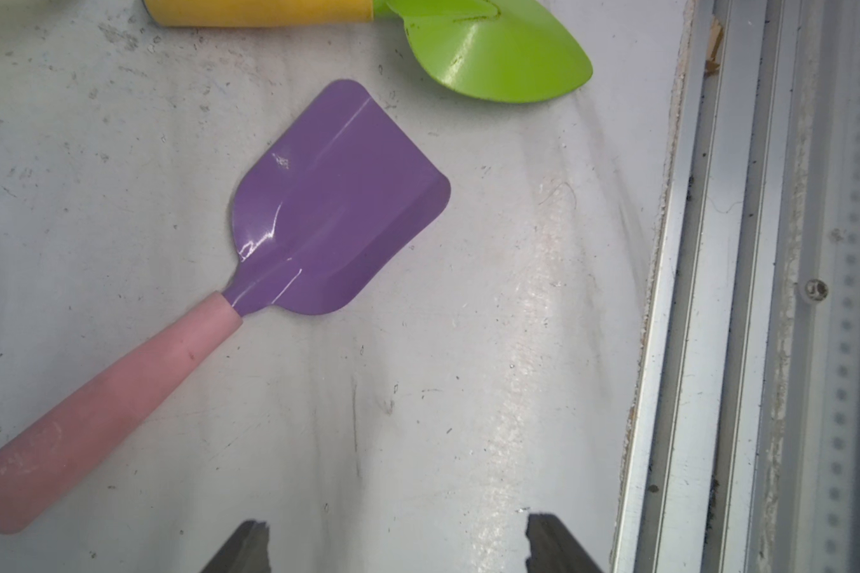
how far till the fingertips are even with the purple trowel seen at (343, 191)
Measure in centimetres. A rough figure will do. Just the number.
12
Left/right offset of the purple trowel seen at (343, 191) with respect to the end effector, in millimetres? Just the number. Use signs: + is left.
16
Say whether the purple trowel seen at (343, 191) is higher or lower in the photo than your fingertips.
higher
